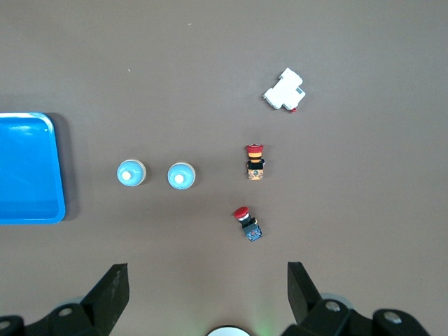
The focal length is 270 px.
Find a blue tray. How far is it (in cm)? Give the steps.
Pixel: (31, 196)
Edges: (32, 113), (32, 223)
Span in the image = 223 - 113 = 110 px
True span ≈ 26.3 cm
Distance = focal length · true span / span in the image = 270 · 26.3 / 110 = 64.6 cm
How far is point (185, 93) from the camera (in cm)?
61.0
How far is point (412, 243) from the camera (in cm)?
65.8
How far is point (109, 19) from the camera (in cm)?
58.6
